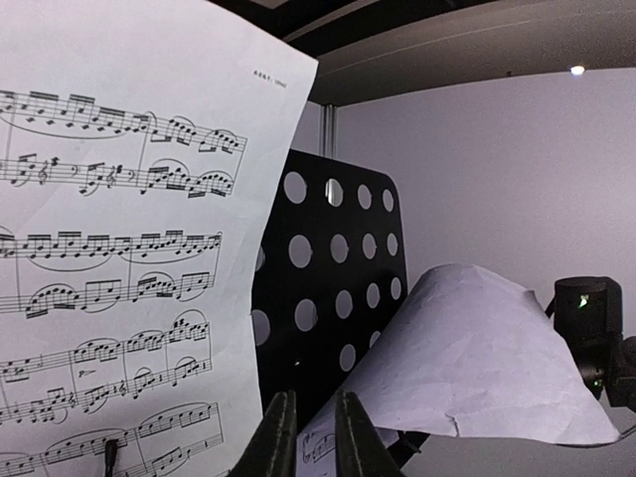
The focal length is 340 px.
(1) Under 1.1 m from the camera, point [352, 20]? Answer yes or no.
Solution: No.
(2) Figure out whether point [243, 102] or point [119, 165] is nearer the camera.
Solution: Point [119, 165].
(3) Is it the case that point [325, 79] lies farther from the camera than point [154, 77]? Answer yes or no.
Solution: Yes.
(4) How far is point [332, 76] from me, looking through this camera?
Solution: About 3.02 m.
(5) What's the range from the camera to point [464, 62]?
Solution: About 2.31 m.
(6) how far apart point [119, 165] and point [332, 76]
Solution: About 3.28 m.
